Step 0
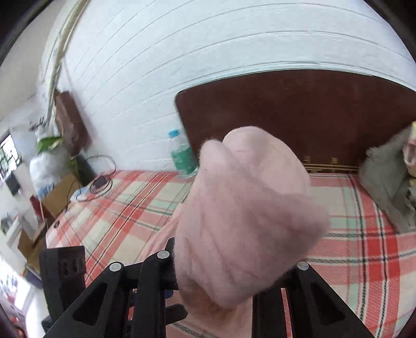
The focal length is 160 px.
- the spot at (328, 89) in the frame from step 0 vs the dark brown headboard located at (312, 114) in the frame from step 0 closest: the spot at (328, 89) in the frame from step 0
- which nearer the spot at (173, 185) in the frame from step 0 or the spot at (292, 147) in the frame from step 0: the spot at (292, 147) in the frame from step 0
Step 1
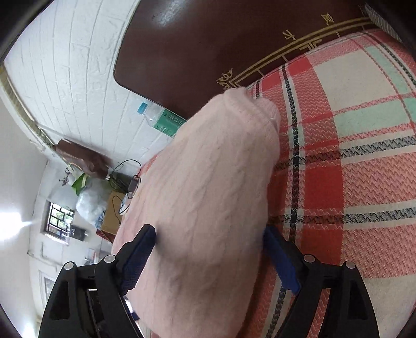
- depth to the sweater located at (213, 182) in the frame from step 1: 11cm
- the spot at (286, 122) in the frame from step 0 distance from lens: 30cm
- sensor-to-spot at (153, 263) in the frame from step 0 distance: 7cm
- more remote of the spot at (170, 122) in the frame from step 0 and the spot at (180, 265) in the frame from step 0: the spot at (170, 122) in the frame from step 0
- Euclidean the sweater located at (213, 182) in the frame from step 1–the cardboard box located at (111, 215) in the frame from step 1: 118cm
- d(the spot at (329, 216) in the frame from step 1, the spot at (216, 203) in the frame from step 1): 9cm
